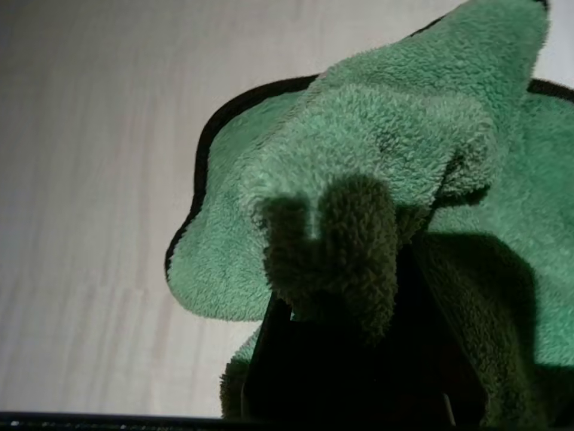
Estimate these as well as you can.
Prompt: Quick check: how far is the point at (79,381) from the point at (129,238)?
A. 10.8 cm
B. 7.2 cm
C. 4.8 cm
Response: B. 7.2 cm

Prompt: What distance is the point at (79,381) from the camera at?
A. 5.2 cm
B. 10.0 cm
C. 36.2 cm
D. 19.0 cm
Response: D. 19.0 cm

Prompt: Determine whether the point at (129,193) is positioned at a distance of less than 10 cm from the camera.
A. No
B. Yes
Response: A. No

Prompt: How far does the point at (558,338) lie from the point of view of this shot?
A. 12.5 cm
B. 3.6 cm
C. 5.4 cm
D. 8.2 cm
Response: A. 12.5 cm

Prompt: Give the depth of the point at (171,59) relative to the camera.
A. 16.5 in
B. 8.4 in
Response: B. 8.4 in

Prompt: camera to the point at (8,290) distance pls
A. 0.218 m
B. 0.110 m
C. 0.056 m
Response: A. 0.218 m

